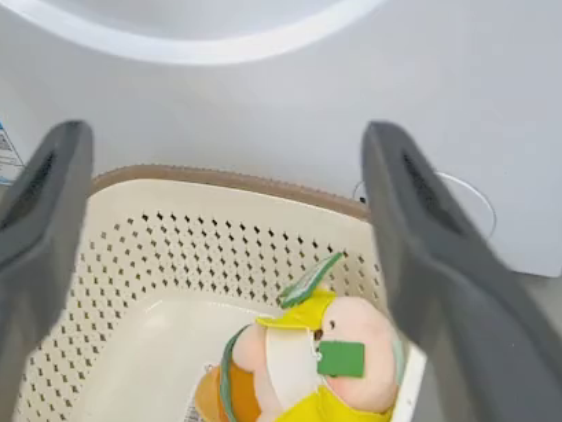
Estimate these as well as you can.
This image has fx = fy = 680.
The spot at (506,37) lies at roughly 42.7 centimetres from the camera.
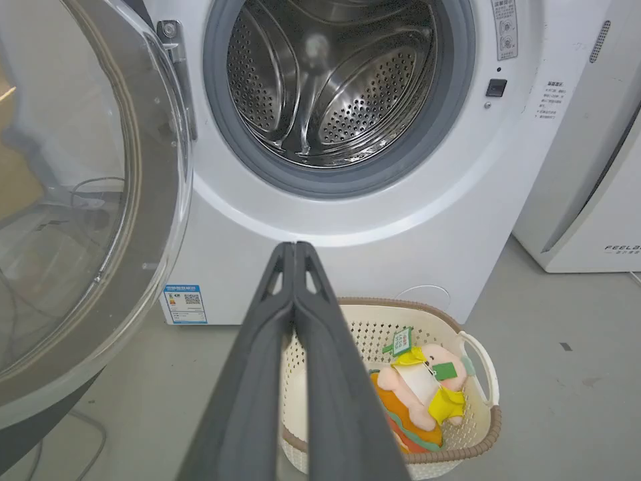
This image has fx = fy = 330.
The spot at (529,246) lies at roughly 92.3 centimetres from the camera.
